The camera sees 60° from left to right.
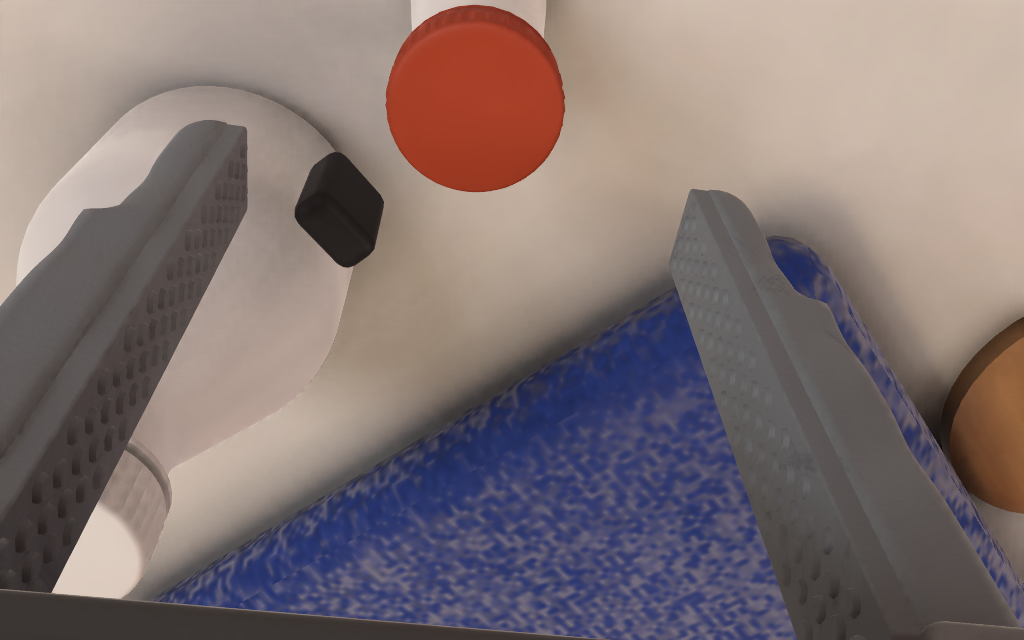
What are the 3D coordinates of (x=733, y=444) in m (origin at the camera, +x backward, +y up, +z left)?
(-0.127, -0.018, -0.032)

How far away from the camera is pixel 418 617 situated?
1.082ft

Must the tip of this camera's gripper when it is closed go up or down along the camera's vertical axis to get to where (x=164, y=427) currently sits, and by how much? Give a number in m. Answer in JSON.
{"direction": "down", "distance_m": 0.045}

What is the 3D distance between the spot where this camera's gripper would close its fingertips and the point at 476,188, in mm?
10

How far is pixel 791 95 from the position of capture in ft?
0.85

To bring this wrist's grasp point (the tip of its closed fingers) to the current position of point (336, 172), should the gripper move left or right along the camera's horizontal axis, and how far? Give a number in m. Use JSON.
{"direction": "left", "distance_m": 0.030}

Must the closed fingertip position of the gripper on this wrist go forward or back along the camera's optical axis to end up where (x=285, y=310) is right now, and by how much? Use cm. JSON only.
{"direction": "forward", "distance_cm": 4.4}

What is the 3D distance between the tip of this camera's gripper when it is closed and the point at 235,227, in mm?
42

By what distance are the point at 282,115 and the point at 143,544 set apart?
0.13 m

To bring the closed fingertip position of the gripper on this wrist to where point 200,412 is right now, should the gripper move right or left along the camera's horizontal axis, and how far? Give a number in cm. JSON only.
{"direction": "left", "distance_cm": 5.9}

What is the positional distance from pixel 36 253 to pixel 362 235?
78mm

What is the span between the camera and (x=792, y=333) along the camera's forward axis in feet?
0.41

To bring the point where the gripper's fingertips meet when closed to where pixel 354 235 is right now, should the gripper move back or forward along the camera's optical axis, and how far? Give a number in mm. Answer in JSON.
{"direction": "forward", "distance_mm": 20}

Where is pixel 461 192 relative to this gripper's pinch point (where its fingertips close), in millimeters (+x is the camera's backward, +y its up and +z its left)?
(-108, 17, 7)

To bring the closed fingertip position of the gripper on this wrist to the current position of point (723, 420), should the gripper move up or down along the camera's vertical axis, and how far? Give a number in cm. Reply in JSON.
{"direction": "down", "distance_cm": 3.8}

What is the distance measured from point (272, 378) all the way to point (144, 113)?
0.272 ft

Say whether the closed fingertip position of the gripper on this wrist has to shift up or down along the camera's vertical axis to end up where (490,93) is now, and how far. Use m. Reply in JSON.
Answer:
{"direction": "up", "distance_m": 0.019}

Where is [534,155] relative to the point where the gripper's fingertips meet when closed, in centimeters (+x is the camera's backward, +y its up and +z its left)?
(-0.6, 0.9, -1.3)

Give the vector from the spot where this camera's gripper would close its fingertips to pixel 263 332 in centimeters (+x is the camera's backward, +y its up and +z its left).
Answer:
(-3.8, -2.6, 4.9)

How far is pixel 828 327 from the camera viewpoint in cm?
12.9
